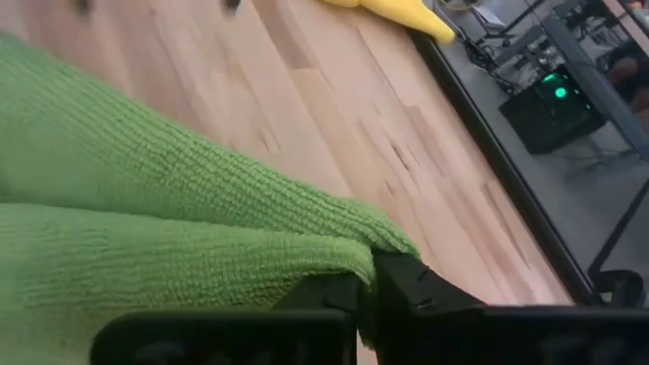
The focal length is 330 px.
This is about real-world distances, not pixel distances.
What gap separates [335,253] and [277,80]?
244 millimetres

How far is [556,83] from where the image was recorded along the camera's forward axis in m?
2.31

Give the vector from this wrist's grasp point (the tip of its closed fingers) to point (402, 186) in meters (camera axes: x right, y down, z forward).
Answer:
(0.061, -0.017, 0.200)

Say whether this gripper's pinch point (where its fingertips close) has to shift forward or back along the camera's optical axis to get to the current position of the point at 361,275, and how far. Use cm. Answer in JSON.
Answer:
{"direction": "back", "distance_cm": 3.5}

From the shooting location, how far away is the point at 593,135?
2492 mm

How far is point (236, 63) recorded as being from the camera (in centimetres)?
27.4

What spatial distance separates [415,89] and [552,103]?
2513 millimetres

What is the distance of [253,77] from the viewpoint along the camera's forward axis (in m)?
0.28

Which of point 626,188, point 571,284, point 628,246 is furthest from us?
point 626,188

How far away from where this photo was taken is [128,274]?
0.252 feet

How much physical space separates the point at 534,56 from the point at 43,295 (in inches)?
127.59

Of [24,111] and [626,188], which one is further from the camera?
[626,188]

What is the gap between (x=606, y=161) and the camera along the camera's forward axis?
252.9 cm

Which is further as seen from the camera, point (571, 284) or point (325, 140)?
point (571, 284)

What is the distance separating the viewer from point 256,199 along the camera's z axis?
3.29 inches

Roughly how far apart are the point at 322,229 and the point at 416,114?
0.32m

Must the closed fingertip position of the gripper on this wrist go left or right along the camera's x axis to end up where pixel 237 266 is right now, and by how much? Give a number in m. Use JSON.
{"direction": "left", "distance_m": 0.030}

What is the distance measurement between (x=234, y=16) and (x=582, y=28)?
10.115 feet

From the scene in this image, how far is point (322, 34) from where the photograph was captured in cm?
35.1

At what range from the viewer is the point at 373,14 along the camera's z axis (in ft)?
1.39

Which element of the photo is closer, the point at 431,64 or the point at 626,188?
the point at 431,64

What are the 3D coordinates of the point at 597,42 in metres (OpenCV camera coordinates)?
(1.986, -1.041, 2.375)

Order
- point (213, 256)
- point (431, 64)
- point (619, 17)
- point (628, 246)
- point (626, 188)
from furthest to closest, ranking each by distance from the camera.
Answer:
point (626, 188), point (628, 246), point (619, 17), point (431, 64), point (213, 256)

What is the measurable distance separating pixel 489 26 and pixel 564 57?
72.0 cm

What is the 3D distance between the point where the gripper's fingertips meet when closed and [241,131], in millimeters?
167

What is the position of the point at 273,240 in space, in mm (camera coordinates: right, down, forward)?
(-12, 13, 75)

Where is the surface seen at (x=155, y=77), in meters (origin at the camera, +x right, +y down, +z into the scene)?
(-0.121, -0.075, 0.230)
